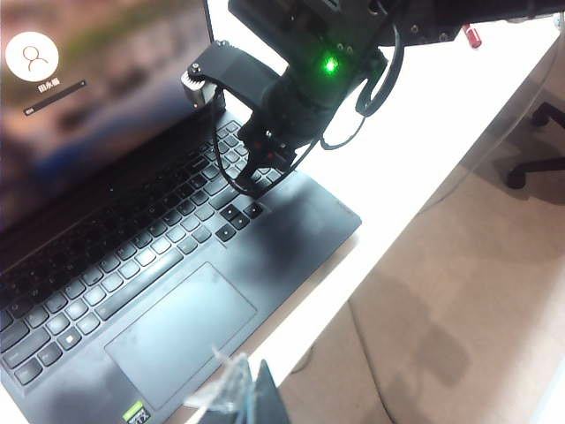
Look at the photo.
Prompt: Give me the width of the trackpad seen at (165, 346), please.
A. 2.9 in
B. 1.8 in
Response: A. 2.9 in

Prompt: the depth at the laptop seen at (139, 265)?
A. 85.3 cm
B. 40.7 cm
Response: B. 40.7 cm

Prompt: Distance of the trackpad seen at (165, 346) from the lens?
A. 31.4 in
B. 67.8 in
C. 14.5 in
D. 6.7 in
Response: C. 14.5 in

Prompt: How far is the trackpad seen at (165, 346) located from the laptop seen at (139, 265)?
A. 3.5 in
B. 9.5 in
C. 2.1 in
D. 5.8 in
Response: A. 3.5 in

